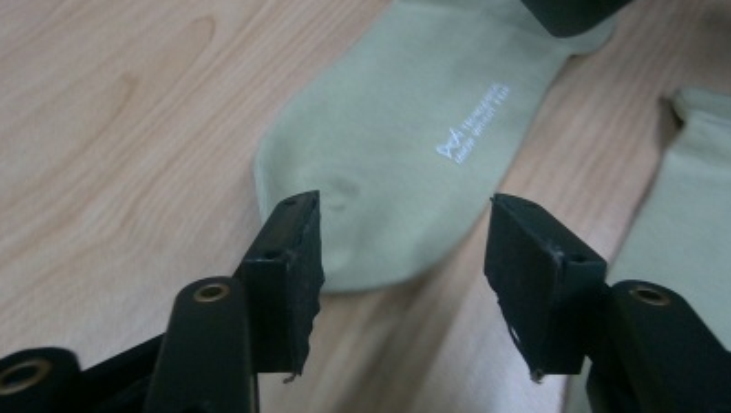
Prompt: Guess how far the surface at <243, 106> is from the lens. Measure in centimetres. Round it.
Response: Around 15 centimetres.

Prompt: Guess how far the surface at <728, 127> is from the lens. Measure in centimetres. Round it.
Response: Around 16 centimetres.

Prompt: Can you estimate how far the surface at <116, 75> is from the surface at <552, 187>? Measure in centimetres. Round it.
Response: Around 17 centimetres.

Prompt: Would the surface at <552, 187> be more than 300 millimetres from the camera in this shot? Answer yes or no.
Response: No.

